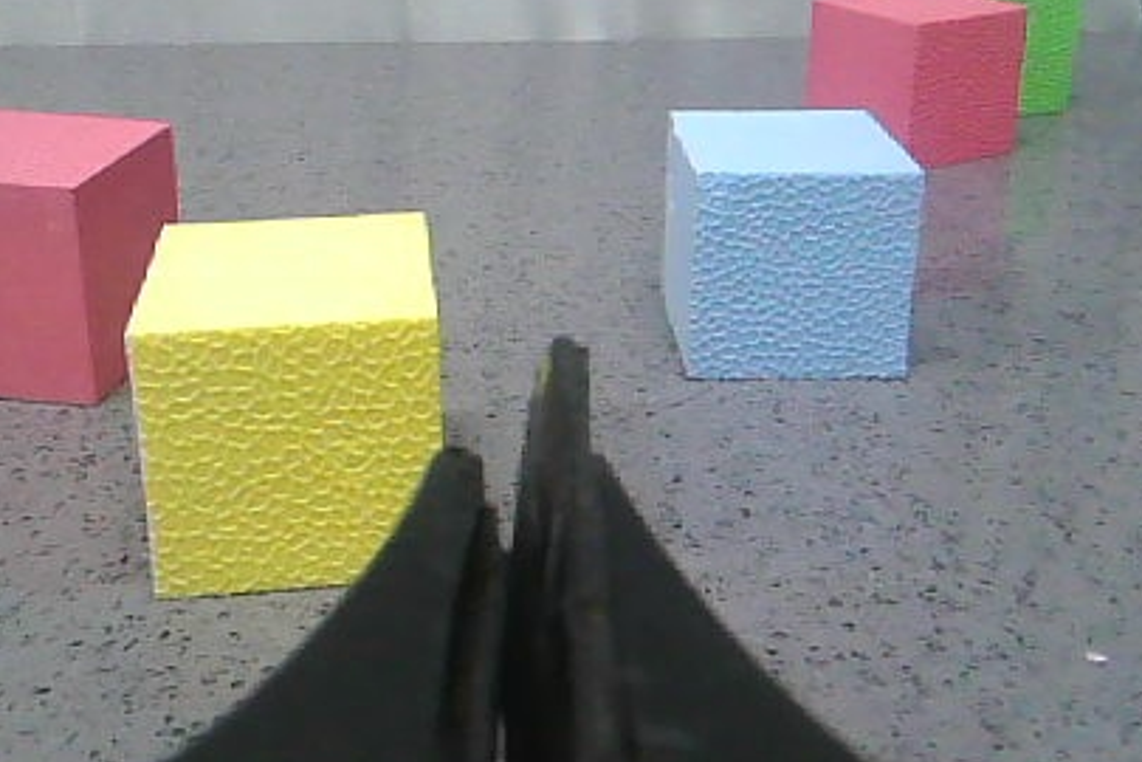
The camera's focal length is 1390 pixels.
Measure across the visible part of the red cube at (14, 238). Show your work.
Real size: about 8.2 cm
Edge pixels: (4, 397), (23, 110)
Size in the image = sqrt((23 - 4)^2 + (397 - 110)^2) = 288 px
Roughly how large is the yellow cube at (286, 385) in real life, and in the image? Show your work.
Real size: about 8.0 cm
Edge pixels: (277, 221), (298, 587)
Size in the image = sqrt((298 - 277)^2 + (587 - 221)^2) = 367 px
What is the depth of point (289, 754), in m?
0.068
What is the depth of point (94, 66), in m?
0.718
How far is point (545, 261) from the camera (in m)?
0.461
